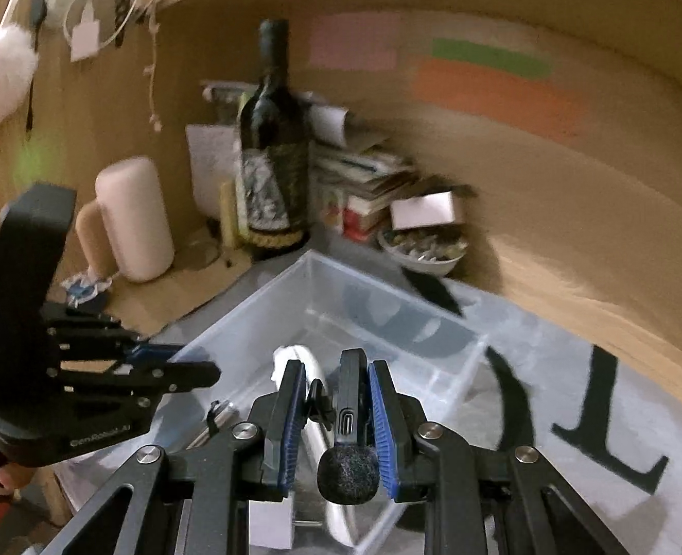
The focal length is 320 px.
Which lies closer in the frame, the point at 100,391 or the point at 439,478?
the point at 439,478

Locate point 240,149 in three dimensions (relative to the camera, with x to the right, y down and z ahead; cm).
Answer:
(-10.5, -13.5, 30.4)

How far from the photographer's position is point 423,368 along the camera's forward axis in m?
0.257

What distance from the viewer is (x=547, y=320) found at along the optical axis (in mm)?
320

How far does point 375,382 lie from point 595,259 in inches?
14.06

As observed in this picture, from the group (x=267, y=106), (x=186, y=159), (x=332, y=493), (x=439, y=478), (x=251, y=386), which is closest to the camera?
(x=439, y=478)

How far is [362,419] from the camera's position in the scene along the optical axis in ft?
0.334

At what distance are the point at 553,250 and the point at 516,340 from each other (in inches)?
5.10

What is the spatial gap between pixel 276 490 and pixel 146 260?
0.370m

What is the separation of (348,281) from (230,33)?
415 mm

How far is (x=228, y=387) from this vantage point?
231 mm

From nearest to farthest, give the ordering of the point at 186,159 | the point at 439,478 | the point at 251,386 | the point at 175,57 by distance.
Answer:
1. the point at 439,478
2. the point at 251,386
3. the point at 175,57
4. the point at 186,159

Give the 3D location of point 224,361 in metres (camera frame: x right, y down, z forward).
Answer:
(-0.086, 0.061, 0.217)

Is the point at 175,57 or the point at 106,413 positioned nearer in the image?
the point at 106,413

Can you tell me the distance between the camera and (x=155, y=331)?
0.976 ft

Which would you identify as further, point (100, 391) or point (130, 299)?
point (130, 299)

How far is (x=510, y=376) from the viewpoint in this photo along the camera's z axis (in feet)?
0.863

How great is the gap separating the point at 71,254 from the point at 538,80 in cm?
59.7

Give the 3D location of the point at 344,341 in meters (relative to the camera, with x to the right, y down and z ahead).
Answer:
(0.003, 0.059, 0.288)

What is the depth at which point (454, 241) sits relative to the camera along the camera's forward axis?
1.185 ft

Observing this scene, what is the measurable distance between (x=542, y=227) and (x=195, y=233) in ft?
1.610

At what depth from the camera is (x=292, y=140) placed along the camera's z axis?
0.937 feet

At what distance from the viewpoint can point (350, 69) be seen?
378 millimetres
